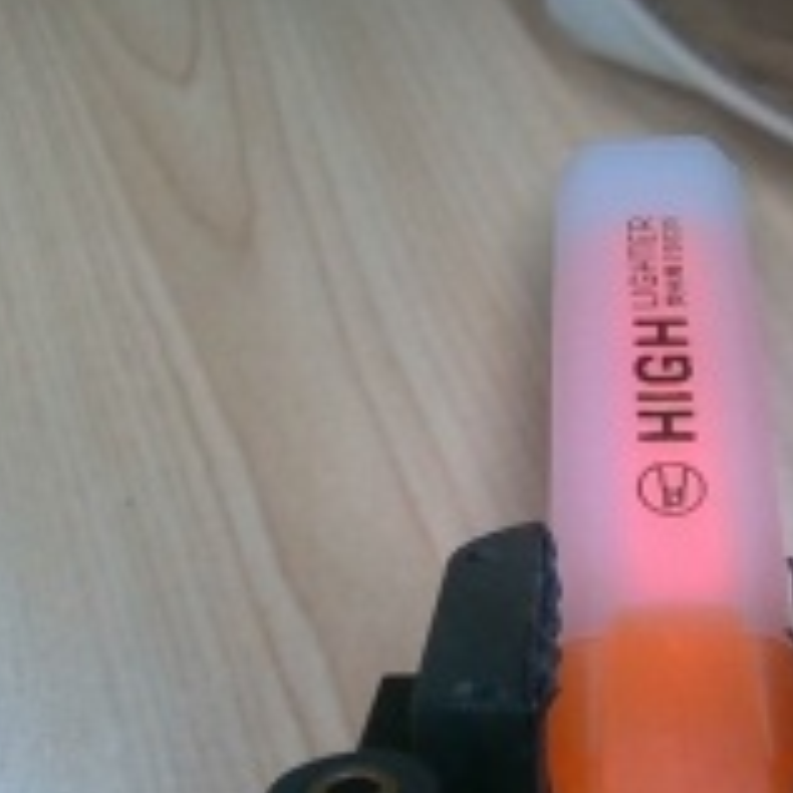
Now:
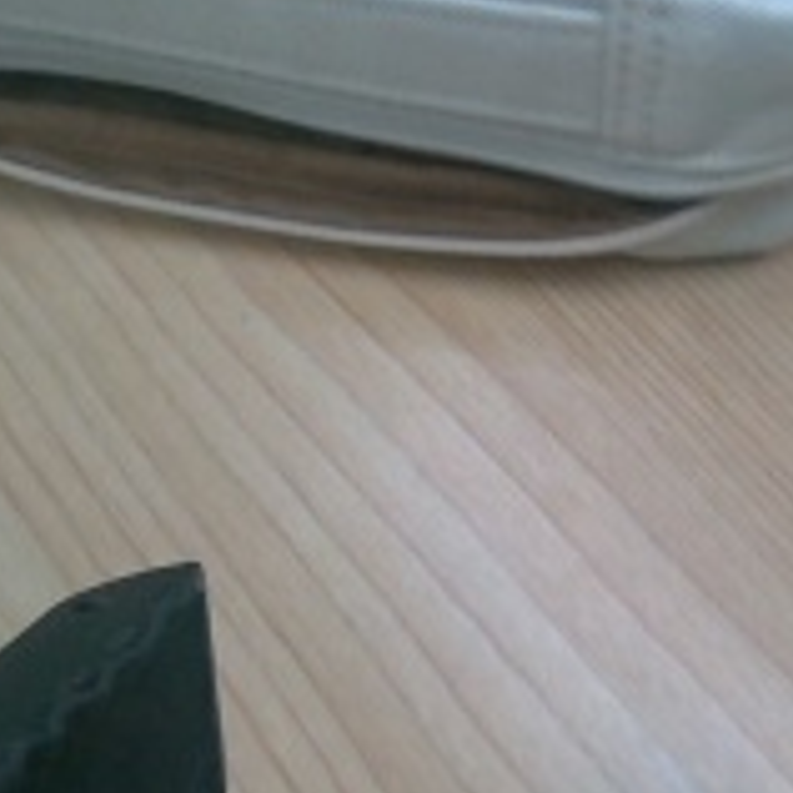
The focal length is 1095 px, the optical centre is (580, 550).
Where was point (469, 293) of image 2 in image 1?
out of view
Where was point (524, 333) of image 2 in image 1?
out of view
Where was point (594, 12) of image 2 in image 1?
out of view
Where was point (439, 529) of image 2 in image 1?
out of view
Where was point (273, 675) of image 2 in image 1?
out of view
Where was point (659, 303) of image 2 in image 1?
out of view
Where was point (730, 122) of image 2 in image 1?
out of view
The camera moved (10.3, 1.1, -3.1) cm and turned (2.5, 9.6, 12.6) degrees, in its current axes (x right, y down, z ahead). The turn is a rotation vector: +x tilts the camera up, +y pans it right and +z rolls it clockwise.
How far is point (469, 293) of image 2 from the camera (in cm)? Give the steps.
Match in image 1: out of view, so can't triangulate
Depth by eye ≈ 19.5 cm
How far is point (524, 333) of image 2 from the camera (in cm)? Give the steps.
Match in image 1: out of view, so can't triangulate
Depth by eye ≈ 19.1 cm
